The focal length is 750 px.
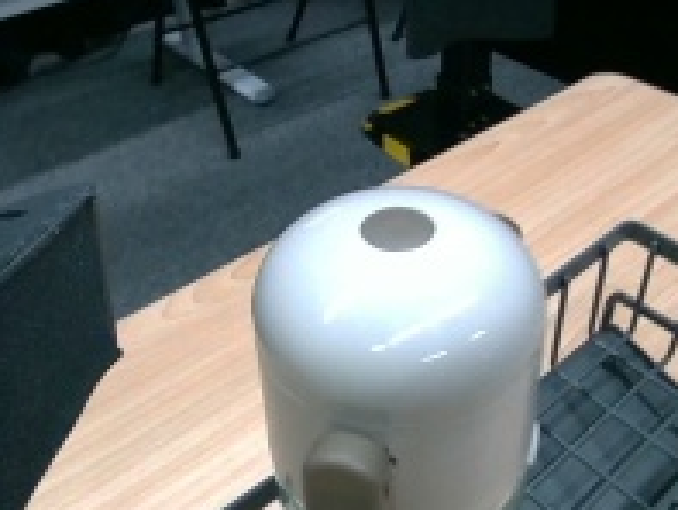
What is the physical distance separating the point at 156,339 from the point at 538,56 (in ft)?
3.859

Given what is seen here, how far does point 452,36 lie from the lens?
1.312 metres

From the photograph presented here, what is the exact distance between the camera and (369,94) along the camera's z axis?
186.9cm

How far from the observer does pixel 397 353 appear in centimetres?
12.8

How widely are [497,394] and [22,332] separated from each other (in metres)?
0.087

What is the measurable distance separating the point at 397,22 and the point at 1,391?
2.241 metres

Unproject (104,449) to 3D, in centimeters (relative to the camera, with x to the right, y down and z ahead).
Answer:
(-11.1, 9.3, 36.9)

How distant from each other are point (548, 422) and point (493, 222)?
0.199 metres

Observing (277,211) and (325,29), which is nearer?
(277,211)

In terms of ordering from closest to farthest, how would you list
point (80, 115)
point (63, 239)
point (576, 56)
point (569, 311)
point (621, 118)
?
point (63, 239)
point (569, 311)
point (621, 118)
point (576, 56)
point (80, 115)

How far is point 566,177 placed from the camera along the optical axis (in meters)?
0.518

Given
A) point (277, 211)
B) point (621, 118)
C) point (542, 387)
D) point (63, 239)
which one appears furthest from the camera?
point (277, 211)

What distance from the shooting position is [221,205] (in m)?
1.558

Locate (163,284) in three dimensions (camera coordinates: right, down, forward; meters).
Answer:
(-0.318, 0.052, 1.392)

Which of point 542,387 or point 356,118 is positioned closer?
point 542,387

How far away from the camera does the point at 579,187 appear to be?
508 mm

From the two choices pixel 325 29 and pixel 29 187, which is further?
pixel 325 29

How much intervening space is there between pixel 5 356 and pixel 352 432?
6.9 centimetres

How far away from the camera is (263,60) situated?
6.686ft

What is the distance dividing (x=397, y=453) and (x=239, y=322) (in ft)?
0.987

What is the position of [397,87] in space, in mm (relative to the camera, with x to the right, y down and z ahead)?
(153, -432, 1905)

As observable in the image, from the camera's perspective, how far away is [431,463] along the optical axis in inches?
5.42

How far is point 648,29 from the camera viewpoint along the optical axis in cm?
114.1
